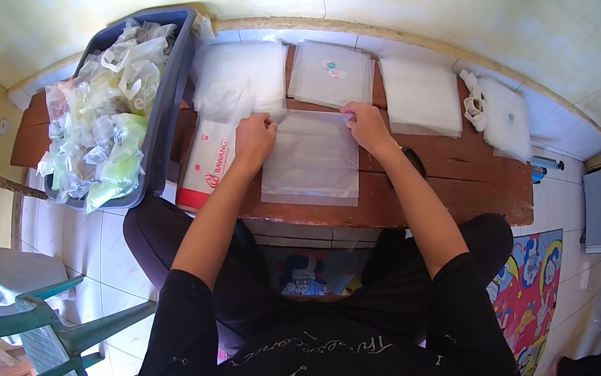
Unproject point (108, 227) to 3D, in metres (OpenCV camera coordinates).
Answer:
(-0.757, 0.164, 0.764)

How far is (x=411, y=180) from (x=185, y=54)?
1.918ft

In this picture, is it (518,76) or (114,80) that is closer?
(114,80)

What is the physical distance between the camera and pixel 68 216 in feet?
2.420

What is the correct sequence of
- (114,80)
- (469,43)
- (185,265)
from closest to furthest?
(185,265), (114,80), (469,43)

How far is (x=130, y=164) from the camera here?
1.142 feet

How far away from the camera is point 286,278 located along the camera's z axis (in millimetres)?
762

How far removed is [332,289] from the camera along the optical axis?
741 mm

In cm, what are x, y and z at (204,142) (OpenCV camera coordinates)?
(-20.3, -9.6, 49.8)

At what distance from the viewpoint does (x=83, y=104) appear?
34.3 centimetres

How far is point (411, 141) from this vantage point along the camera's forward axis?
0.521 metres

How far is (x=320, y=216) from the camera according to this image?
0.501m

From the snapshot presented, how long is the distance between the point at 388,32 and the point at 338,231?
61.3 cm

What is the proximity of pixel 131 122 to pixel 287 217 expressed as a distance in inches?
13.94

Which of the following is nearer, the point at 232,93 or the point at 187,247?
the point at 187,247

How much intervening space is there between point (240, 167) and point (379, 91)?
1.204ft

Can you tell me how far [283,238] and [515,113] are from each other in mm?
859

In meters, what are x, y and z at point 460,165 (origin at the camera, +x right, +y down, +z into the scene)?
(0.393, -0.054, 0.517)

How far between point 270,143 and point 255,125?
44 millimetres

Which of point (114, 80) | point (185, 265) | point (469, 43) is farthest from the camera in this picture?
point (469, 43)

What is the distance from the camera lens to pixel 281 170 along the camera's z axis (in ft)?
1.675

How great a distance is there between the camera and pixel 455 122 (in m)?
0.520

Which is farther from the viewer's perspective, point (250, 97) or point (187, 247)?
point (250, 97)
